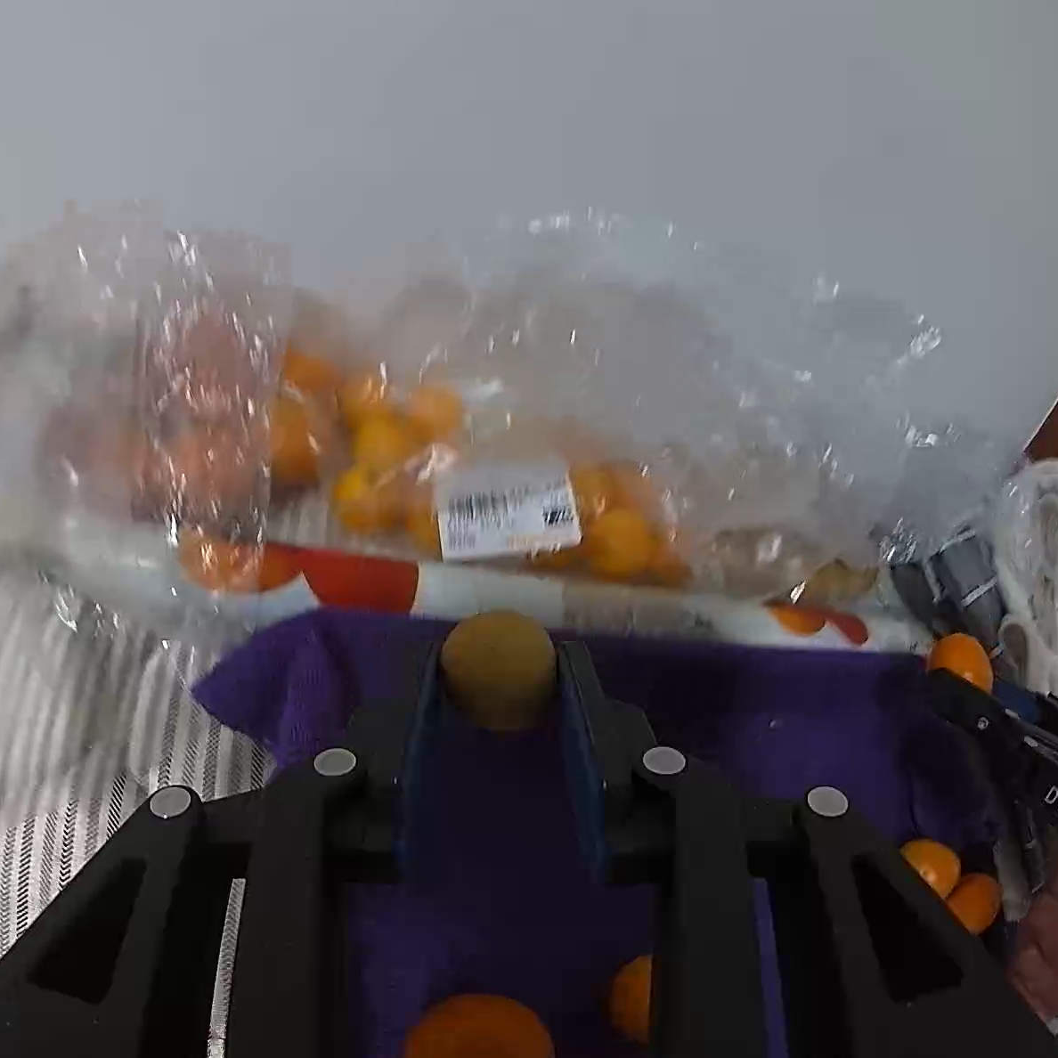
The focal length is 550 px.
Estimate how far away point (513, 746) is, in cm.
17.3
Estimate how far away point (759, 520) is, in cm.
25.2
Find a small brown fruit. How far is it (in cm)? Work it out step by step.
Pixel: (499, 669)
Edges: (484, 612), (518, 730)
Apparent size = √((518 − 484)² + (730 − 612)²) = 123 px
True size ≈ 2.7 cm
Distance from the camera = focal length × true size ÷ apparent size = 550 × 2.7 ÷ 123 = 12.1 cm
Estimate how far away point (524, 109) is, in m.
0.19
